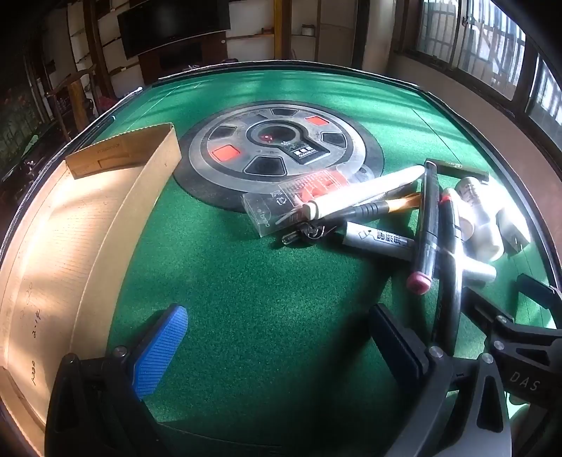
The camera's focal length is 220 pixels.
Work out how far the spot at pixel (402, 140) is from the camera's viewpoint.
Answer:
224 mm
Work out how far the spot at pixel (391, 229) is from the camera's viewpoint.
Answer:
144 mm
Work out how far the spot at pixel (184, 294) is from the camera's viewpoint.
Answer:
119 mm
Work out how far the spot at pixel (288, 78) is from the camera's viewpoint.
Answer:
367 mm
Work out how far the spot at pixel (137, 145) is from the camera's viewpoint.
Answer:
173 mm
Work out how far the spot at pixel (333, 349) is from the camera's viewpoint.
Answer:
102 mm
